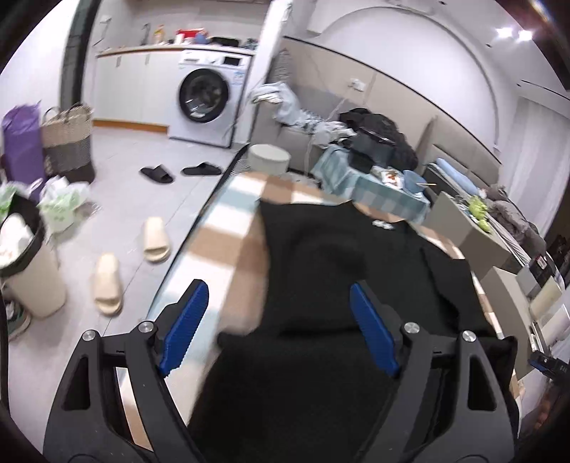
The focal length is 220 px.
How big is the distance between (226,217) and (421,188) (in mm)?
1300

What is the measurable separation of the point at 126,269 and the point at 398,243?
3.238 ft

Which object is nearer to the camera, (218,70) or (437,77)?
(218,70)

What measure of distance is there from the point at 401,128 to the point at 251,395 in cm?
325.7

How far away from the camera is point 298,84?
83.97 inches

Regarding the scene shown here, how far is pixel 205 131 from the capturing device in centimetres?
187.6

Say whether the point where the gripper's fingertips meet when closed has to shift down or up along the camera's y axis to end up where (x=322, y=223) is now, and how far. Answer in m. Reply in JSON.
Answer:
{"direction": "up", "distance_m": 0.037}

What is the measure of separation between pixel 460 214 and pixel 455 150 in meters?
2.748

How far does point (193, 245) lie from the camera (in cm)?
32.6

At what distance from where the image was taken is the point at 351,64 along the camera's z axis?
2.037m

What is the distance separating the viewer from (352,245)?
390 mm

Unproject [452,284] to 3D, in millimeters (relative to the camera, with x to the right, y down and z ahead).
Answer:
(409, 141, 382)

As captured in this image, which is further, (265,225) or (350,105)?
(350,105)

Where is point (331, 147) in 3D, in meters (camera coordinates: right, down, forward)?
(0.392, -0.575, 1.551)

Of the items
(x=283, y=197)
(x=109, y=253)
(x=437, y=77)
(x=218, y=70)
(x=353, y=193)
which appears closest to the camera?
(x=283, y=197)

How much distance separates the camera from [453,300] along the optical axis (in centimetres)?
33.5

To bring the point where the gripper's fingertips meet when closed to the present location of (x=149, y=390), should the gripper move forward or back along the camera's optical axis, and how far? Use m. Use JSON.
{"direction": "back", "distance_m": 0.088}

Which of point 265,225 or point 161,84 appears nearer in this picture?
point 265,225

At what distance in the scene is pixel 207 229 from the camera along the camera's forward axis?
36.4 centimetres

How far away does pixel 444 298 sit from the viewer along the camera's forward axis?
34.1 cm

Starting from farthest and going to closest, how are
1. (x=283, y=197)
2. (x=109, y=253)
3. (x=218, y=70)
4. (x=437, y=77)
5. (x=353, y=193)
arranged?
(x=437, y=77) → (x=218, y=70) → (x=353, y=193) → (x=109, y=253) → (x=283, y=197)

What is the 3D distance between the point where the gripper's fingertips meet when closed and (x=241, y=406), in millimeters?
132

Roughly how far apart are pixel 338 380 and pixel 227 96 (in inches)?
78.20

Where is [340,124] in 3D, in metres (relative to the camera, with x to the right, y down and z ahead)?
(0.504, -0.829, 1.641)

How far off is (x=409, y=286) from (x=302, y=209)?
27.2 centimetres

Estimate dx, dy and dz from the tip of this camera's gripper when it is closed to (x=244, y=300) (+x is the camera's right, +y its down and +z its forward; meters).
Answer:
(-0.046, 0.067, 0.148)

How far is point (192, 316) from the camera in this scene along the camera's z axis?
0.302ft
